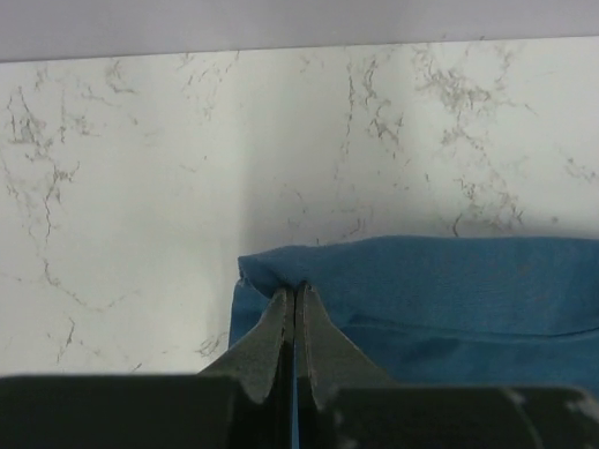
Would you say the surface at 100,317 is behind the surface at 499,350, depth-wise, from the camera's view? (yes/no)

Yes.

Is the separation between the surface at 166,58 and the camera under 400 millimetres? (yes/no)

Yes.

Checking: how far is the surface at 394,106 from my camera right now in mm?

247 millimetres.

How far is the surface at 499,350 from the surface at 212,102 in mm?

187 millimetres.

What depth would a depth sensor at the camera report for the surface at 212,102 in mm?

244 millimetres.

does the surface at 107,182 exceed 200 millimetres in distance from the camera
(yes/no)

Yes.

